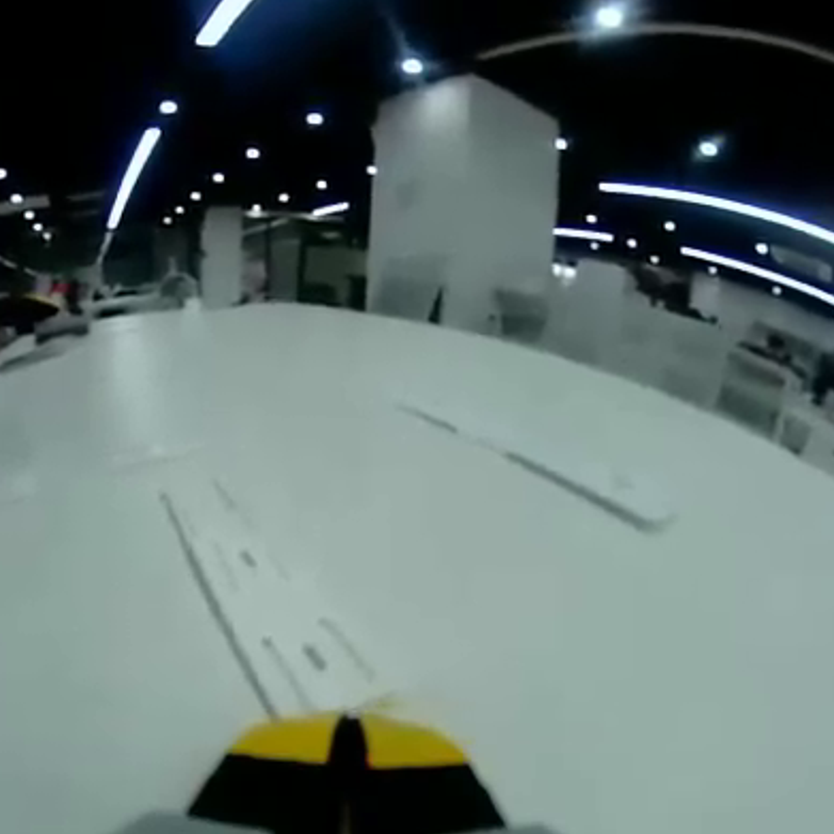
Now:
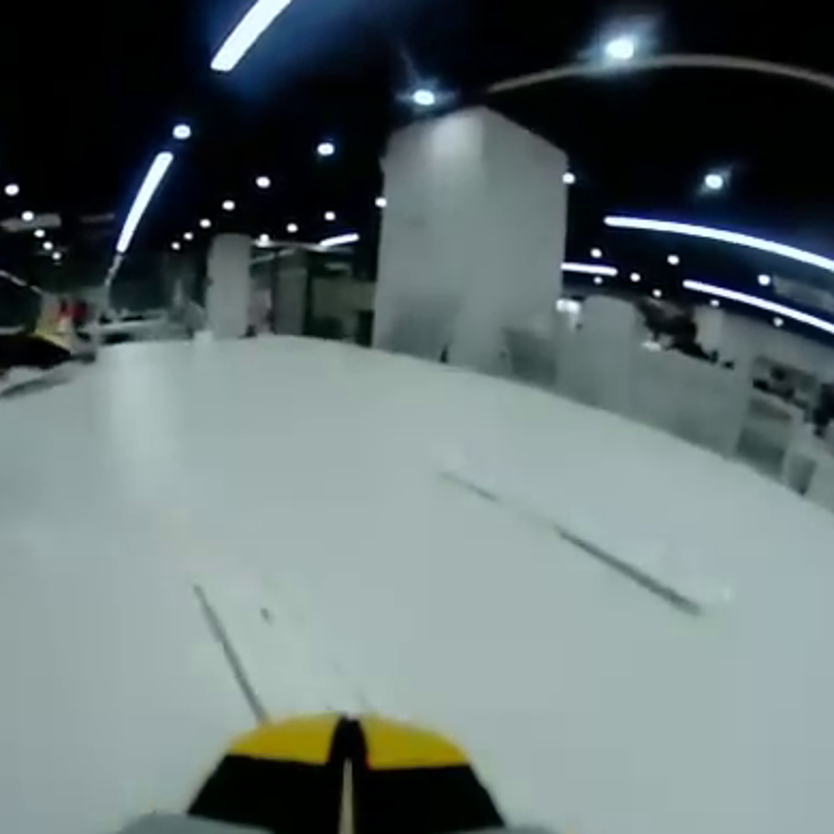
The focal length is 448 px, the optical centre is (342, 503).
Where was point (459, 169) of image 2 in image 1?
[451, 136]
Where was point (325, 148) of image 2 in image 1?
[314, 117]
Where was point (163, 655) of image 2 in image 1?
[145, 567]
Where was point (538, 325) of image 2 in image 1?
[530, 288]
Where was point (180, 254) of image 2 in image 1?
[171, 229]
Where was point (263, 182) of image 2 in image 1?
[252, 153]
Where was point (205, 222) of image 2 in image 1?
[196, 195]
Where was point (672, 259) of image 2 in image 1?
[669, 225]
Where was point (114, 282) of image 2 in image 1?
[105, 259]
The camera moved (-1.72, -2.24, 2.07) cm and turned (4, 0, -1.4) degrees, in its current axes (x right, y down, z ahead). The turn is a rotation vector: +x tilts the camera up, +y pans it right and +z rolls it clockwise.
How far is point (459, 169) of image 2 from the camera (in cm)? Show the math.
Same point in image 1: (451, 136)
Lens distortion: too large to triangulate
Estimated depth ≈ 232.5 cm
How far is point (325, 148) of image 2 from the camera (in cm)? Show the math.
Same point in image 1: (314, 117)
Lens distortion: too large to triangulate
Estimated depth ≈ 324.8 cm
